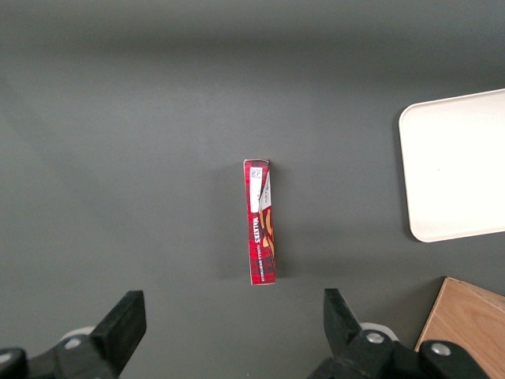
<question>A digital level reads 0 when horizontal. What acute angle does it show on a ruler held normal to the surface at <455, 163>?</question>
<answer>90°.</answer>
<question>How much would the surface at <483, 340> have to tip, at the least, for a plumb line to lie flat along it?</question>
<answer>2°.</answer>
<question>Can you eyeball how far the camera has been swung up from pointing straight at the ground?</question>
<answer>6°.</answer>
